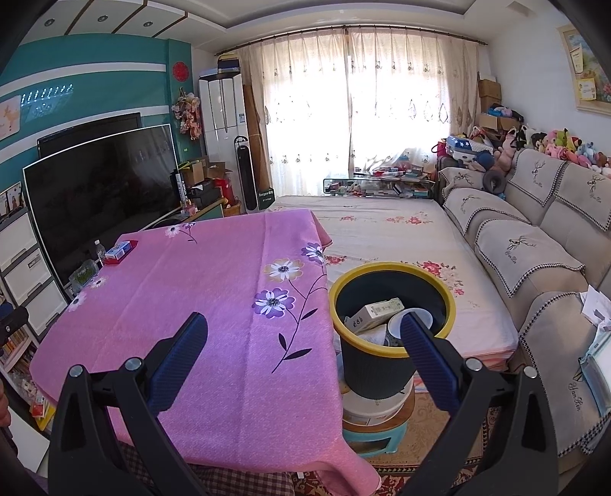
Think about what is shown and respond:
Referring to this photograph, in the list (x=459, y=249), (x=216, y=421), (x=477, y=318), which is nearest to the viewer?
(x=216, y=421)

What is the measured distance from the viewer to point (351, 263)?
132.9 centimetres

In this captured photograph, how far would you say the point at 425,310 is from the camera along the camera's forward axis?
16.49 inches

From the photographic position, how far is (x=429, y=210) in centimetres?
195.9

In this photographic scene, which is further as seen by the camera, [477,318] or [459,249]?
[459,249]

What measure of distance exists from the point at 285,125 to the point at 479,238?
2461mm

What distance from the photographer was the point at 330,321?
0.308 metres

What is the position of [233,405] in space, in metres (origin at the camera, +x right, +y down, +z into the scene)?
(-0.073, 0.163, 0.199)

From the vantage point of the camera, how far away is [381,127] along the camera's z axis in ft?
7.831

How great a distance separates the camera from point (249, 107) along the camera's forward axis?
8.120ft

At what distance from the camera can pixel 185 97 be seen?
1.906 meters

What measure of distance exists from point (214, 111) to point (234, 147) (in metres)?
0.516

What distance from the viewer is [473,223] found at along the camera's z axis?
1.263 meters

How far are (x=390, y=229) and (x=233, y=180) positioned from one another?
5.815ft

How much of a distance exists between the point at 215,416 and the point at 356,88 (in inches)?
116.90

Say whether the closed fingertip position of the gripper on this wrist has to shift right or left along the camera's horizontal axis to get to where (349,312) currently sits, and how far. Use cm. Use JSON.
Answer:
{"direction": "right", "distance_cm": 9.6}

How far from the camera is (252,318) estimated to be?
0.316 m

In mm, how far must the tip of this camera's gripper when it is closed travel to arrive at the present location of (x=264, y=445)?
153

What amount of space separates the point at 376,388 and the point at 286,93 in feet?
9.809

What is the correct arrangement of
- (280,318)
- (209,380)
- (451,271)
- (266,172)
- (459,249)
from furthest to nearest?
(266,172) → (459,249) → (451,271) → (280,318) → (209,380)

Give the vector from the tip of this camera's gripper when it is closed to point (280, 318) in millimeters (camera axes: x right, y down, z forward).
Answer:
(-32, 58, 182)

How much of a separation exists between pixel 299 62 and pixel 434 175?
6.863 ft

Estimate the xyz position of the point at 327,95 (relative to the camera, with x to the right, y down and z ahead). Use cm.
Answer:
(28.3, -183.0, 233.5)

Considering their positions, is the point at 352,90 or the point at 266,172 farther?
the point at 266,172

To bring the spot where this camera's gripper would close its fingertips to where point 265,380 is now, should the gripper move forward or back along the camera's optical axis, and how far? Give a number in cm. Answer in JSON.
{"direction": "forward", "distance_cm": 9.9}

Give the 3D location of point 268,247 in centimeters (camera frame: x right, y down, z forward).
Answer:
(-7.2, -0.4, 48.7)

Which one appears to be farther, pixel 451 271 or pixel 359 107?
pixel 359 107
